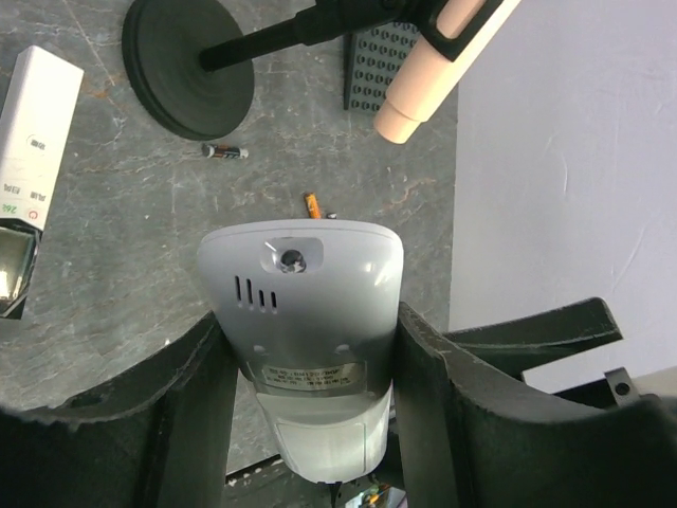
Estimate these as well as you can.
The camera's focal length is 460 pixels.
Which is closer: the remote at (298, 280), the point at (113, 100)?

the remote at (298, 280)

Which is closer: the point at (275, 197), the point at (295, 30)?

the point at (295, 30)

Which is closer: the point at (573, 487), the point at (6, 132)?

the point at (573, 487)

